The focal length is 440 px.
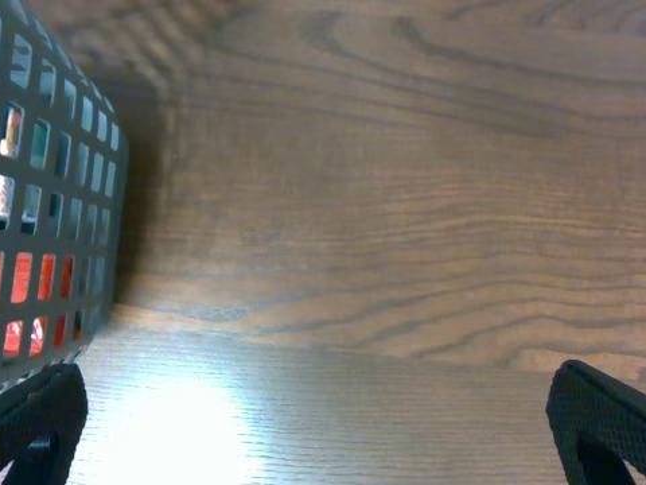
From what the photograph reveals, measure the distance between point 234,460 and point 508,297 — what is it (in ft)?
0.85

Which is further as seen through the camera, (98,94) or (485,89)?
(485,89)

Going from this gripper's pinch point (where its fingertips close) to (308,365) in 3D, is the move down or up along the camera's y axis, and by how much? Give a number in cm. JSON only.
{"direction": "down", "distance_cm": 6.6}

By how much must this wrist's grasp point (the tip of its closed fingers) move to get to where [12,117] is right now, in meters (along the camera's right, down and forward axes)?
(-0.151, -0.095, 0.115)

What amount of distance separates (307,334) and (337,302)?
3.6 cm

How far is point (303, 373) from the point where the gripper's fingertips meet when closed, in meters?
0.27

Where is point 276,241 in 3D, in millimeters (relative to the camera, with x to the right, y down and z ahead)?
(-39, -1, 366)

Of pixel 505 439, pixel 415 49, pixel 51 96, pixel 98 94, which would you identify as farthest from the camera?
pixel 415 49

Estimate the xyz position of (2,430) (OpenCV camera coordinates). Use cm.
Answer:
(-5.1, 3.0, 6.8)

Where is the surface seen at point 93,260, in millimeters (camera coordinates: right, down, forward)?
(-165, 13, 311)

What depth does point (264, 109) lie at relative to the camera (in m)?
0.38

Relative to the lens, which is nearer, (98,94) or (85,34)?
(98,94)

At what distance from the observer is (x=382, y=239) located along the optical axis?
363mm

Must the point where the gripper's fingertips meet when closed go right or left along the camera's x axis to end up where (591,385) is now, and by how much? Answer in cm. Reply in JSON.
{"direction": "right", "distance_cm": 5.1}

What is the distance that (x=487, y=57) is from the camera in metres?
0.37

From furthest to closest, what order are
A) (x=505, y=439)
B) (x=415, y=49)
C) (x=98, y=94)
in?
(x=415, y=49) > (x=505, y=439) > (x=98, y=94)

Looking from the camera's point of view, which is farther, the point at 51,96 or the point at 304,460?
the point at 304,460

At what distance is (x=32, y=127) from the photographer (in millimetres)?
221

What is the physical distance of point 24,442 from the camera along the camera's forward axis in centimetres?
7.2

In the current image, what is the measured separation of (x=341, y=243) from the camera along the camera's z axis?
14.35 inches

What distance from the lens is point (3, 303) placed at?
21.0cm

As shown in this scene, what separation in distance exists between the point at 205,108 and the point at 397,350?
0.26m

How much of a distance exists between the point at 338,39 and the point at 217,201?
0.17 metres

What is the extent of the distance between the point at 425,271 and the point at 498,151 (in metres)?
0.12

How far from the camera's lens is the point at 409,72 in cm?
37.3

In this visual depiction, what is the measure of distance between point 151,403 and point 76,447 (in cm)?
30.2

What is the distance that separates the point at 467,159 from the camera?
1.201ft
